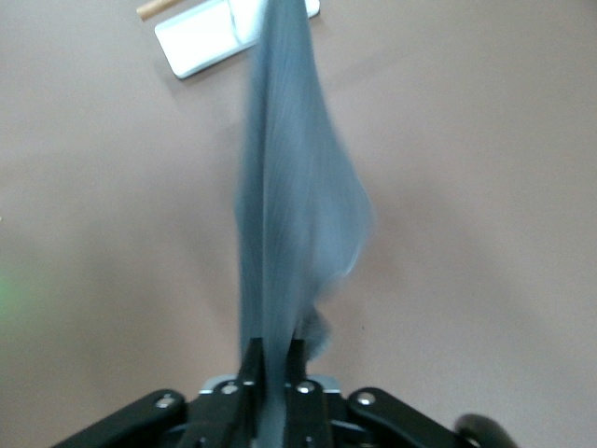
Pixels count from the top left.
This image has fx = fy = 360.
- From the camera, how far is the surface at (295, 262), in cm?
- 15.2 cm
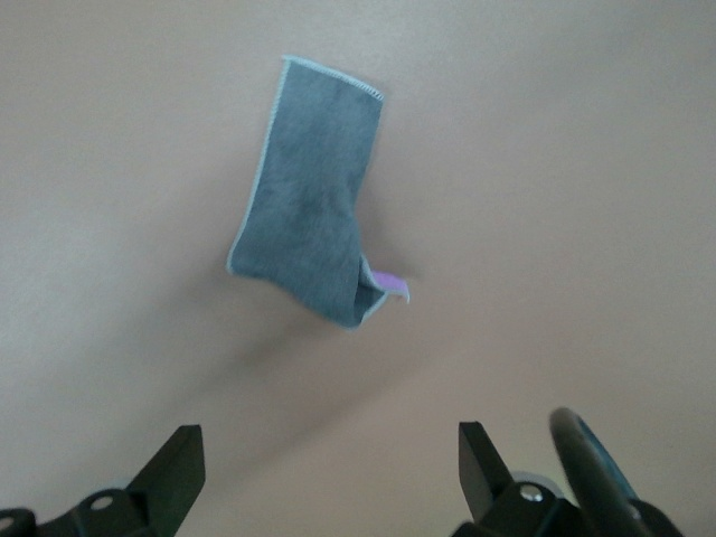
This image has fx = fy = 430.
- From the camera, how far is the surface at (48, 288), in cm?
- 40.9 cm
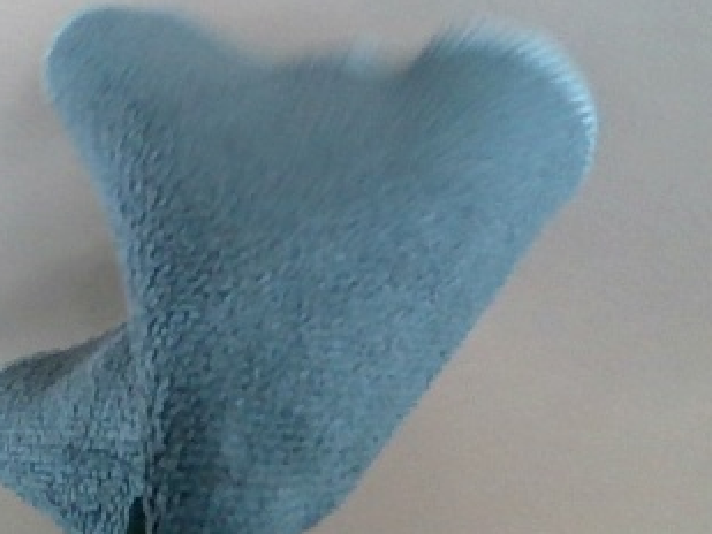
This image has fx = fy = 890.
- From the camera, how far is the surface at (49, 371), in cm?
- 16.0 cm
